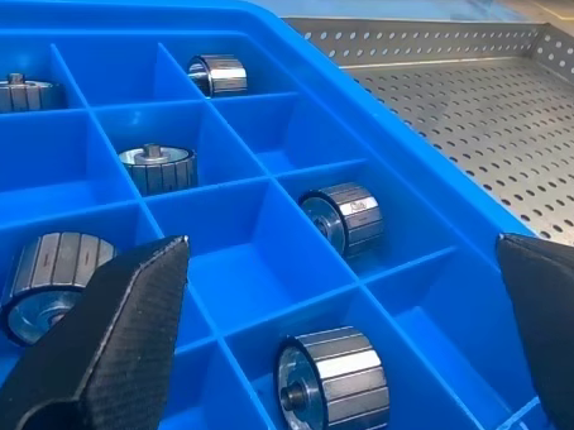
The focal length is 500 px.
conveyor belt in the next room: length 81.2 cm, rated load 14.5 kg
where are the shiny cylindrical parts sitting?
they're sitting in separate compartments of the blue divided tray.
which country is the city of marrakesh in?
morocco
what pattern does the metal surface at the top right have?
rows of small round holes
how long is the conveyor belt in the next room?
the conveyor belt in the next room is 81.2 cm long.
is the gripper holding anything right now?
no, nothing
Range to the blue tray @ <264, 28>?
0.263 meters.
